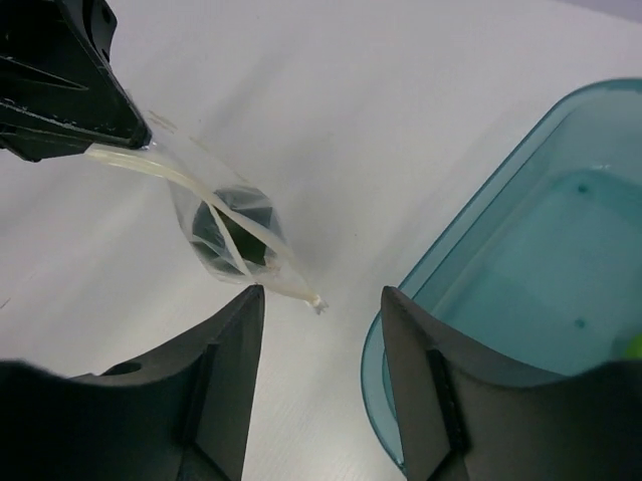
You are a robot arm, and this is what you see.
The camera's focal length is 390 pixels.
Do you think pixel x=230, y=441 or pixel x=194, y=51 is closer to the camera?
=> pixel x=230, y=441
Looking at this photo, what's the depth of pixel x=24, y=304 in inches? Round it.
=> 17 inches
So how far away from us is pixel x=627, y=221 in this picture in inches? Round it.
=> 14 inches
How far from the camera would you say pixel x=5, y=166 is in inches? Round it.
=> 21 inches
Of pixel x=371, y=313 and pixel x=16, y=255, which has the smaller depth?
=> pixel x=371, y=313
